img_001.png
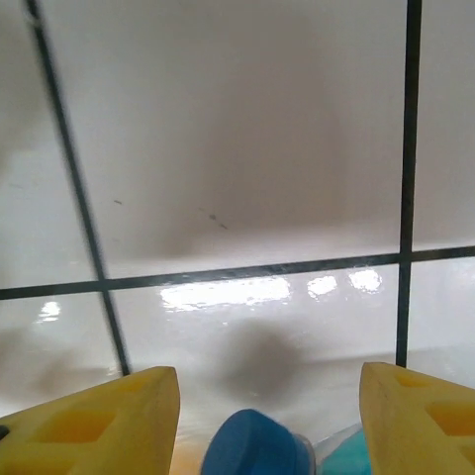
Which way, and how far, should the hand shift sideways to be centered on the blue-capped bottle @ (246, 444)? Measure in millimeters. left 6 millimeters
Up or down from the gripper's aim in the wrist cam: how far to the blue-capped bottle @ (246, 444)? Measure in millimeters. down 27 millimeters
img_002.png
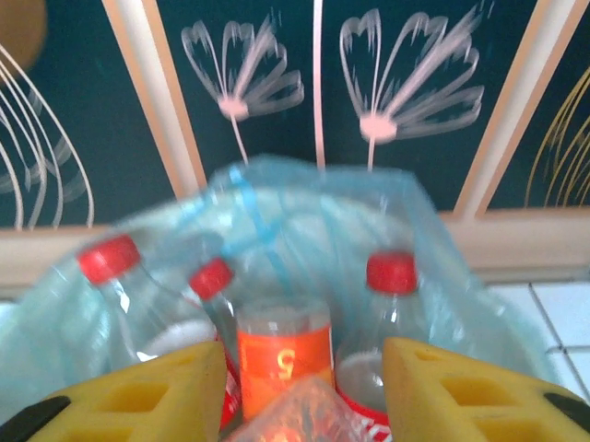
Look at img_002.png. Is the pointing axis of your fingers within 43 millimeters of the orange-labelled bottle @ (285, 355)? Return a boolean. false
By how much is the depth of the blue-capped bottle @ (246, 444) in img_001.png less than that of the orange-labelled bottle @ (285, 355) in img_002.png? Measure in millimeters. 86 millimeters
